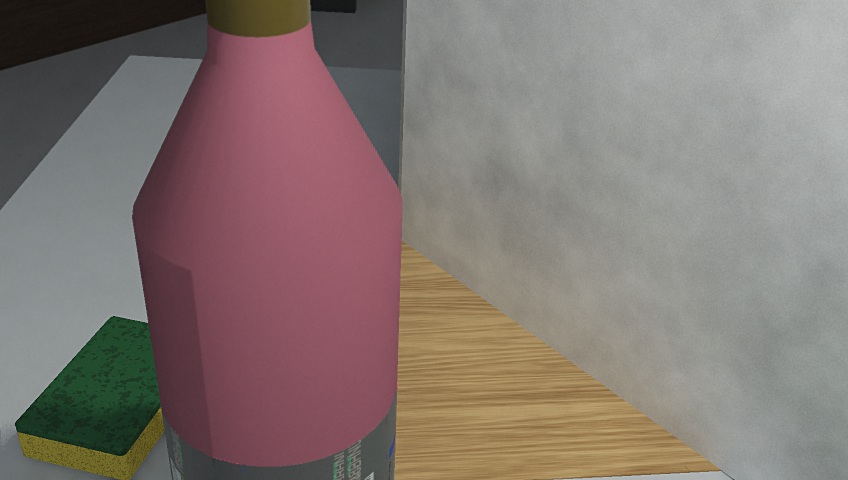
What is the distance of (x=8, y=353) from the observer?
1.934ft

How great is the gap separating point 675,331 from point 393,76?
543 millimetres

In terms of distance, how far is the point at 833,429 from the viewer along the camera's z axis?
45.9 cm

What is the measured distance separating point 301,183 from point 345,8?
10.969 ft

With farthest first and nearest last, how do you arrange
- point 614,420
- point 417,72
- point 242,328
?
1. point 417,72
2. point 614,420
3. point 242,328

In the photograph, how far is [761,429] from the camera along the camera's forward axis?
1.625 feet

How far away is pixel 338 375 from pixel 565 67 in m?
0.283

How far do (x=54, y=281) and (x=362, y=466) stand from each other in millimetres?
405

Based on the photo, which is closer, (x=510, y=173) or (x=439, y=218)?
(x=510, y=173)

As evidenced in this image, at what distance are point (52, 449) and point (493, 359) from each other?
26.7 centimetres

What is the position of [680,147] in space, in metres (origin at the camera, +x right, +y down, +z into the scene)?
(0.132, -0.047, 0.477)

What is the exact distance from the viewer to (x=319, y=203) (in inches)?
10.81

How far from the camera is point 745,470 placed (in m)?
0.514

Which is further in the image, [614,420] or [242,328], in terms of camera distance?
[614,420]

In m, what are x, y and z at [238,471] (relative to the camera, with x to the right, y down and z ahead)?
(-0.063, 0.079, 0.315)

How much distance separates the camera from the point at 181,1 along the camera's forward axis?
10.962 feet

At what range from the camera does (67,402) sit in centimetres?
51.6

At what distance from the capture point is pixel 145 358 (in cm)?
55.0

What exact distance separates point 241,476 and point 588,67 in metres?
0.301

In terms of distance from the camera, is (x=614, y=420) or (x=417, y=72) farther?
(x=417, y=72)

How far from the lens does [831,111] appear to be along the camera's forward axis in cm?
40.6

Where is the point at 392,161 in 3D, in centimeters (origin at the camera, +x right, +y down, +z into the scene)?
(-2.8, -7.0, 82.5)

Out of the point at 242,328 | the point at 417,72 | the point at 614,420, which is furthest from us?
the point at 417,72
